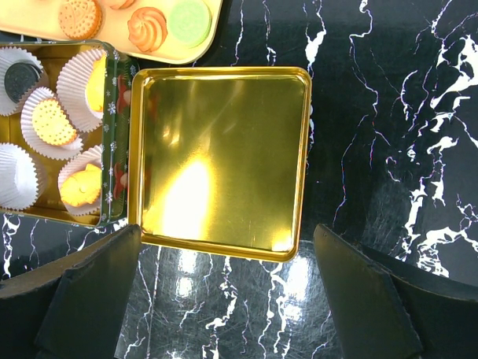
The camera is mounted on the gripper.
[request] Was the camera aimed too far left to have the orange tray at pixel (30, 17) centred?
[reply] No
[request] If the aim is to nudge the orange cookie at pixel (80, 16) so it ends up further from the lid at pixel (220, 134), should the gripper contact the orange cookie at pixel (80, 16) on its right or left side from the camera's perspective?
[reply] Right
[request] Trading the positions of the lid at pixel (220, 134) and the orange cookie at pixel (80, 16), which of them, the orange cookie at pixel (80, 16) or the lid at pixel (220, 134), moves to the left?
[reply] The lid
